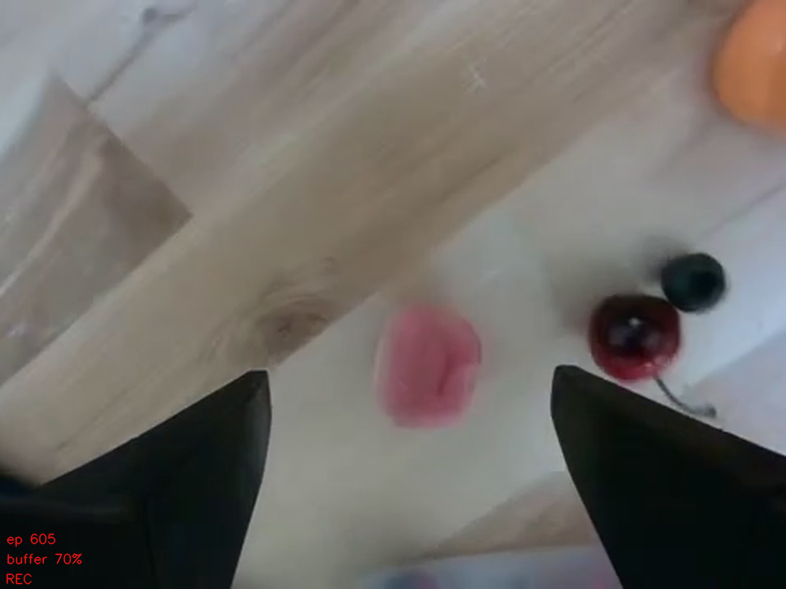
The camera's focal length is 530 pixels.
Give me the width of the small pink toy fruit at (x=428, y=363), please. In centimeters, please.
2.6
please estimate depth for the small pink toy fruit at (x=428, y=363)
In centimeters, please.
13.7
